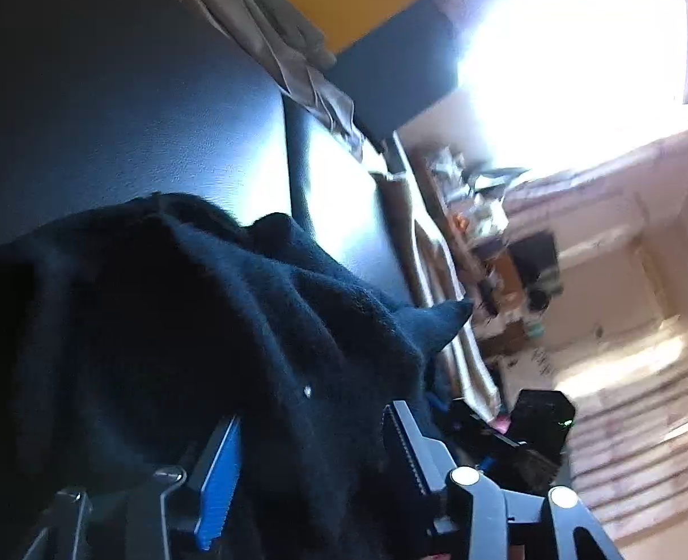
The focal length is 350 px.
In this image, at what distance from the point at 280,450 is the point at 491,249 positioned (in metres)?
2.325

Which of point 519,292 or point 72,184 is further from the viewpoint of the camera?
point 519,292

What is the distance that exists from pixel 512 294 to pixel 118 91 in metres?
2.554

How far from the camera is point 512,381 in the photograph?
2815mm

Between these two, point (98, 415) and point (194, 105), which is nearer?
point (98, 415)

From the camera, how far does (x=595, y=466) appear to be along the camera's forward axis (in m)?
2.176

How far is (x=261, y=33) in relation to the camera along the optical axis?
56.5 cm

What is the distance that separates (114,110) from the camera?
0.164 meters

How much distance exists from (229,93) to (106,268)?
9.85 inches

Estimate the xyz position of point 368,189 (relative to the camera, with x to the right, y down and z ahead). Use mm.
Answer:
(39, -144, 545)

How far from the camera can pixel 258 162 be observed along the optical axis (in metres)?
0.290

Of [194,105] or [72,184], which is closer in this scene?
[72,184]

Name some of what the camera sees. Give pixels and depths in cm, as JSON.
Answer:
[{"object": "black knit sweater", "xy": [166, 350], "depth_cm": 12.0}]

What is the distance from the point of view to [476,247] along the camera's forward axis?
6.649 feet

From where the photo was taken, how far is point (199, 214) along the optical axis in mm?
163

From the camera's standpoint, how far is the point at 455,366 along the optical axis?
556 mm

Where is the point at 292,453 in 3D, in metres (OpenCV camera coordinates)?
(-0.020, 0.069, 0.126)

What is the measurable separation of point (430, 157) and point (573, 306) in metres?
2.340
